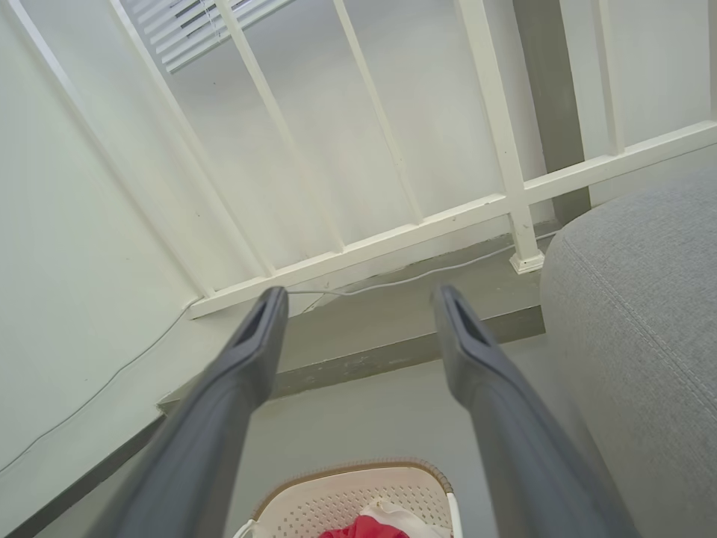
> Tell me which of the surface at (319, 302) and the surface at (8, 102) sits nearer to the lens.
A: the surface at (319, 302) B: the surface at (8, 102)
B
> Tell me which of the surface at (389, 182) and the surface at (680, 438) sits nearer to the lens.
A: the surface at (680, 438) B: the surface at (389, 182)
A
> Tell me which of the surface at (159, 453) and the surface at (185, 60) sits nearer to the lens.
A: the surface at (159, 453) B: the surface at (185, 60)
A
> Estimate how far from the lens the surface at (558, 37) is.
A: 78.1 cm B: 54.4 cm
A
